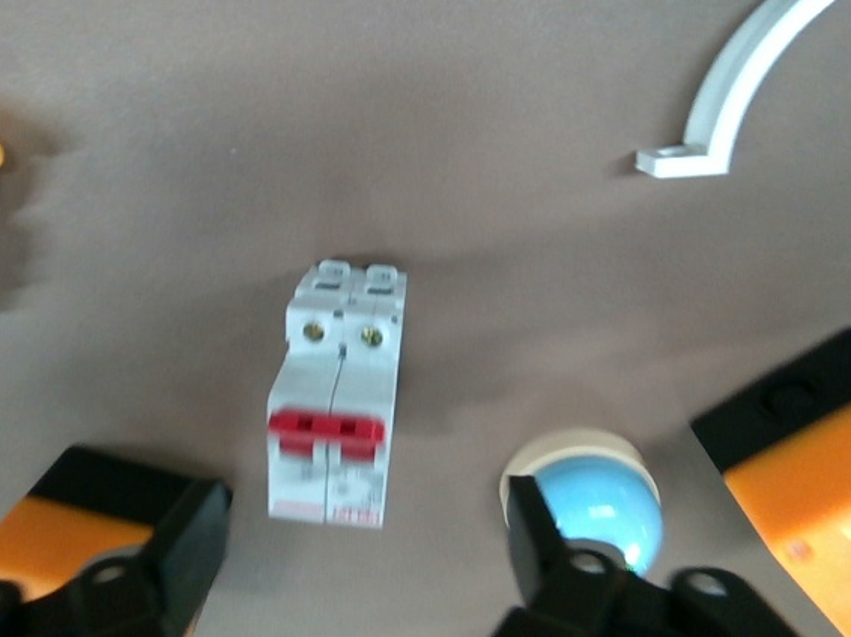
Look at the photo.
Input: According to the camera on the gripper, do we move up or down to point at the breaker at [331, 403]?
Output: up
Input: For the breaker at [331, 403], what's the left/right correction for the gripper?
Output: left by 9 mm
